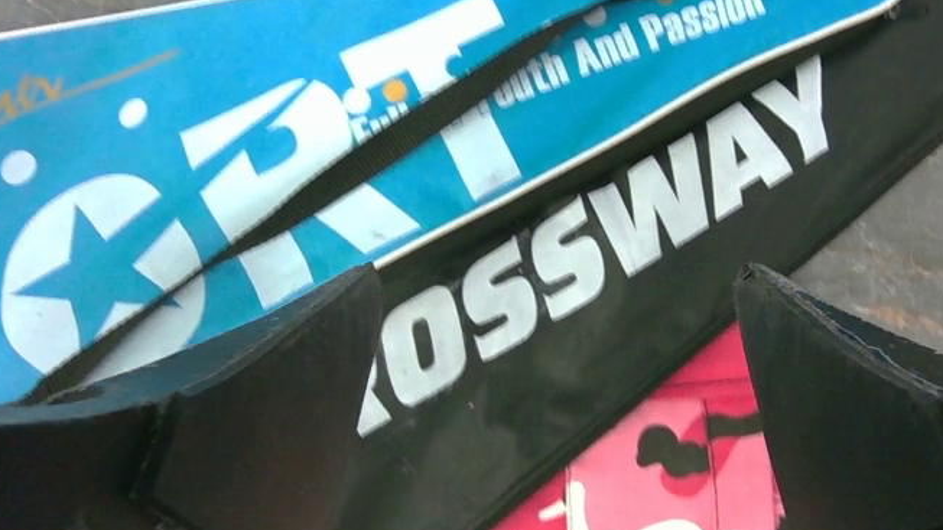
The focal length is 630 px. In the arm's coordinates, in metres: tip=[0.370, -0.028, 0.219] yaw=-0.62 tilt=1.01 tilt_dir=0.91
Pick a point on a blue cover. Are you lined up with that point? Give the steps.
Blue cover: pixel (152, 119)
Spot straight below the gripper: (542, 280)
Gap right in the image ≈ -0.199 m
Gap up in the image ≈ 0.083 m
Image right, in the arm's axes = (cos(yaw), sin(yaw)) = (cos(-0.62), sin(-0.62)) = (0.814, -0.581)
Image up, in the arm's axes = (-sin(yaw), cos(yaw)) = (0.581, 0.814)
Move = gap right × image right + gap up × image up = -0.199 × (0.814, -0.581) + 0.083 × (0.581, 0.814) = (-0.114, 0.183) m
Target = tip + move = (0.370, -0.028) + (-0.114, 0.183) = (0.256, 0.155) m
Distance to move = √((-0.114)² + 0.183²) = 0.216 m
Lined up (within 0.02 m)? 0.216 ≥ 0.02, so no
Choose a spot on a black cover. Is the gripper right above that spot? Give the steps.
Black cover: pixel (535, 334)
Spot straight below the gripper: (542, 280)
Gap right in the image ≈ -0.004 m
Gap up in the image ≈ -0.027 m
Image right, in the arm's axes = (cos(yaw), sin(yaw)) = (cos(-0.62), sin(-0.62)) = (0.814, -0.581)
Image up, in the arm's axes = (-sin(yaw), cos(yaw)) = (0.581, 0.814)
Move = gap right × image right + gap up × image up = -0.004 × (0.814, -0.581) + (-0.027) × (0.581, 0.814) = (-0.019, -0.020) m
Target = tip + move = (0.370, -0.028) + (-0.019, -0.020) = (0.351, -0.048) m
Distance to move = √((-0.019)² + (-0.020)²) = 0.028 m
Lined up (within 0.02 m)? 0.028 ≥ 0.02, so no
